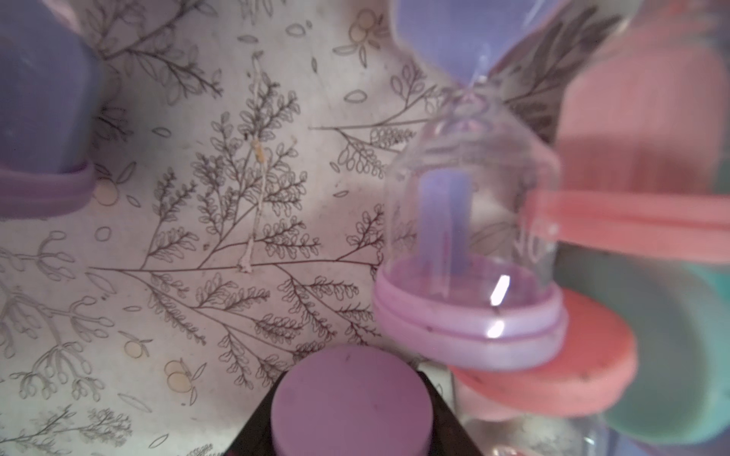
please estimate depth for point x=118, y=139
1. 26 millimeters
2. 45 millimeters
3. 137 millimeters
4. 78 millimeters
4. 78 millimeters
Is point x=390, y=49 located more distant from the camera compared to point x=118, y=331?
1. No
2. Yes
1. No
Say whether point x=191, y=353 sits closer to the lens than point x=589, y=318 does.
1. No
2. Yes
1. No
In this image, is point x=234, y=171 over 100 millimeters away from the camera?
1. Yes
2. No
2. No
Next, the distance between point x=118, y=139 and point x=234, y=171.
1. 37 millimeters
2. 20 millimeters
1. 37 millimeters
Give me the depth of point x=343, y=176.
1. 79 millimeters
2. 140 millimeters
1. 79 millimeters
